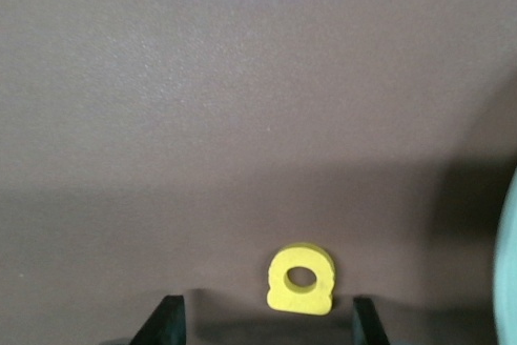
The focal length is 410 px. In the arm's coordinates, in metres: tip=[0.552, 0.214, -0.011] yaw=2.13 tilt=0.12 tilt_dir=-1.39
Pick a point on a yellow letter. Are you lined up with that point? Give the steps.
Yellow letter: pixel (300, 282)
Going straight down, the gripper lands at: (271, 317)
Error right in the image ≈ 0.013 m
Error up in the image ≈ 0.017 m
Image right, in the arm's axes = (cos(yaw), sin(yaw)) = (cos(2.13), sin(2.13)) = (-0.531, 0.848)
Image up, in the arm's axes = (-sin(yaw), cos(yaw)) = (-0.848, -0.531)
Move = error right × image right + error up × image up = 0.013 × (-0.531, 0.848) + 0.017 × (-0.848, -0.531) = (-0.021, 0.002) m
Target = tip + move = (0.552, 0.214) + (-0.021, 0.002) = (0.531, 0.216) m
Distance to move = √((-0.021)² + 0.002²) = 0.021 m
Lined up (within 0.02 m)? 0.021 ≥ 0.02, so no
